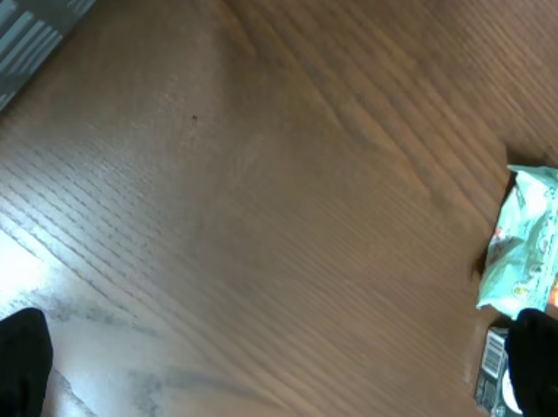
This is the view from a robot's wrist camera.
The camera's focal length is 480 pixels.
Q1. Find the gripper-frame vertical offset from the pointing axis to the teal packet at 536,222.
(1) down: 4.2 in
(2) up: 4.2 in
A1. (1) down: 4.2 in

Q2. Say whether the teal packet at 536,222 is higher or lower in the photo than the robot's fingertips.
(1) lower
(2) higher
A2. (2) higher

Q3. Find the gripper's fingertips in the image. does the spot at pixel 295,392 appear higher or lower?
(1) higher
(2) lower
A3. (2) lower

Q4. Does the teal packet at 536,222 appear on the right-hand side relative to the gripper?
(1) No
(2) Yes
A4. (2) Yes

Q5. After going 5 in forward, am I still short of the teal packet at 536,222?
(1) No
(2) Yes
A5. (2) Yes

